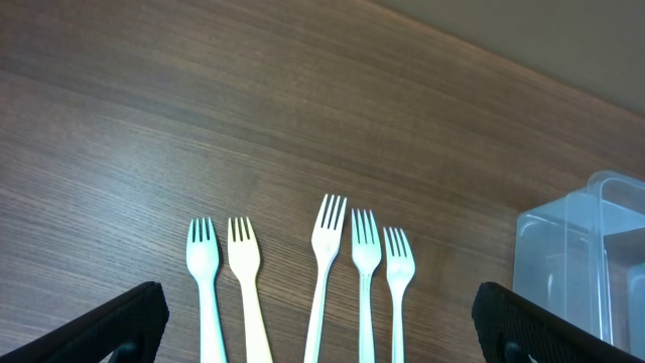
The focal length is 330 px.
**Question:** What distance is the point at (190, 301) from the camera at?
**Answer:** Looks like 26.9 cm.

**Question:** What distance is the point at (167, 127) from the camera at?
**Answer:** Looks like 31.7 cm.

**Question:** What distance is the point at (415, 221) from the camera at?
**Answer:** Looks like 33.4 cm.

**Question:** What distance is the point at (232, 178) from the camera at?
**Answer:** Looks like 31.1 cm.

**Question:** What distance is the point at (370, 163) from the camera at?
**Answer:** Looks like 34.6 cm.

**Question:** What distance is the point at (192, 67) from the camera at?
**Answer:** Looks like 34.5 cm.

**Question:** Give the 3D distance separating the point at (167, 127) and the point at (192, 67).
**Answer:** It's about 7.6 cm.

